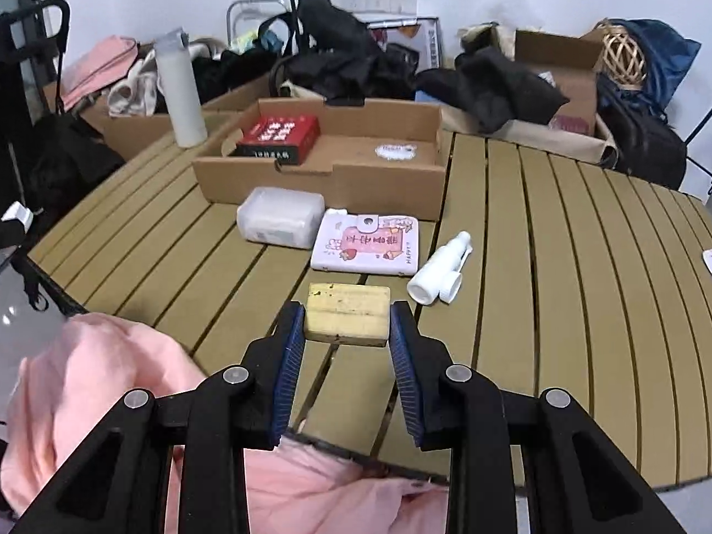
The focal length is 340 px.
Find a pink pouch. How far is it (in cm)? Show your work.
Position in the image: (365, 243)
Opposite edges: (315, 238), (418, 246)
Size in the image = sqrt((418 - 315)**2 + (246 - 238)**2) = 103 px
Actual size ~ 10.5 cm
Depth = focal length * actual size / size in the image = 340 * 10.5 / 103 = 34.7 cm
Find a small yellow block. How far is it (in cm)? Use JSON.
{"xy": [348, 313], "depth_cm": 12.2}
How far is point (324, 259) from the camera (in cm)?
33.0
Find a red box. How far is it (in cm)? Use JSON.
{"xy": [279, 135], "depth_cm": 51.0}
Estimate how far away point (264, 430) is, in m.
0.061
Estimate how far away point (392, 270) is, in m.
0.318
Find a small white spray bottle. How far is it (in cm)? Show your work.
Position in the image: (439, 275)
Opposite edges: (430, 257), (460, 284)
Size in the image = sqrt((460 - 430)**2 + (284 - 257)**2) = 40 px
Actual size ~ 3.8 cm
Depth = focal length * actual size / size in the image = 340 * 3.8 / 40 = 32.3 cm
